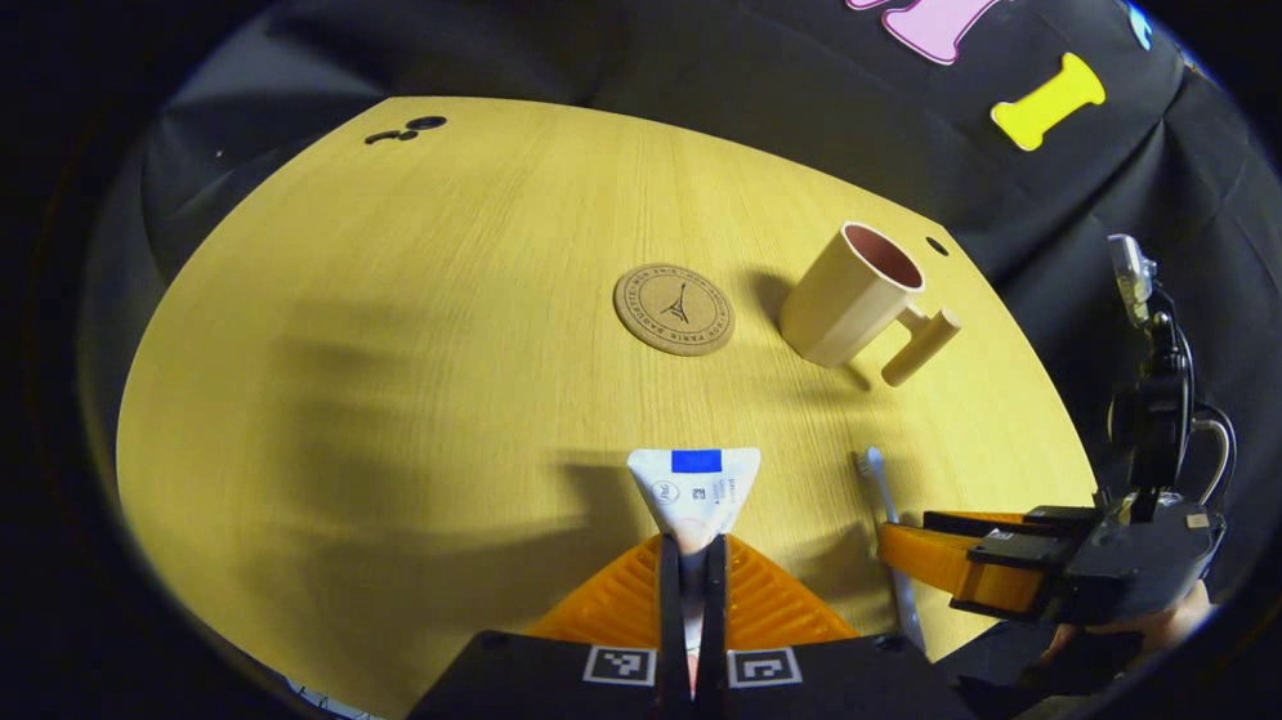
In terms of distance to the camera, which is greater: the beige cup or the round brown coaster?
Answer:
the round brown coaster
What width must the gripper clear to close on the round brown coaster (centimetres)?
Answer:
9.0 cm
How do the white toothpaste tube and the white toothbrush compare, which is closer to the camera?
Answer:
the white toothpaste tube
